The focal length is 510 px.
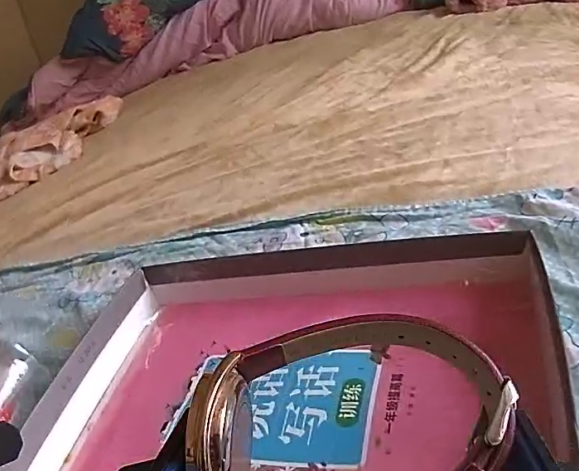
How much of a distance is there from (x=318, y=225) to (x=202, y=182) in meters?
0.220

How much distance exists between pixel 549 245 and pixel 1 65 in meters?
2.897

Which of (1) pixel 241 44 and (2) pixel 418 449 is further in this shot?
(1) pixel 241 44

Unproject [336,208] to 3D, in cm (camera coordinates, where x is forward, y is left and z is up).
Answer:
(45.9, -4.2, 2.5)

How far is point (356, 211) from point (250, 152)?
0.858ft

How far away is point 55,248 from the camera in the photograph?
59.8cm

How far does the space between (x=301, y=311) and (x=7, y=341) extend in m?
0.294

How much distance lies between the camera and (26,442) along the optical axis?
0.872 ft

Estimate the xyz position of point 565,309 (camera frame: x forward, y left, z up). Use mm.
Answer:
(277, -169, -43)

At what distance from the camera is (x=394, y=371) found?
277mm

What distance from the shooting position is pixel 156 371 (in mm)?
340

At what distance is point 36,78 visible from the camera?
4.353 feet

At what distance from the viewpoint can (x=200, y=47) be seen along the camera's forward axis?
4.725 ft

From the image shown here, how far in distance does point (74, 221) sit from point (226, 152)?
22.9 cm

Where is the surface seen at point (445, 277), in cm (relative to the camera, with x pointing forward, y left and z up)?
(32.7, -10.3, -2.7)

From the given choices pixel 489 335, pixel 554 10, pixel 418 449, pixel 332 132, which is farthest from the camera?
pixel 554 10

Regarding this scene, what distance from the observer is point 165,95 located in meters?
1.220

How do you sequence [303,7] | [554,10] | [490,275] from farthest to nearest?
[303,7]
[554,10]
[490,275]

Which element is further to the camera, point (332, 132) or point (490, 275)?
point (332, 132)

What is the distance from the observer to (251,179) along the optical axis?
58.2 centimetres

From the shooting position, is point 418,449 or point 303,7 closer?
point 418,449

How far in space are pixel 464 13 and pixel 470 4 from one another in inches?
1.49

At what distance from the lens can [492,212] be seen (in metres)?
0.383
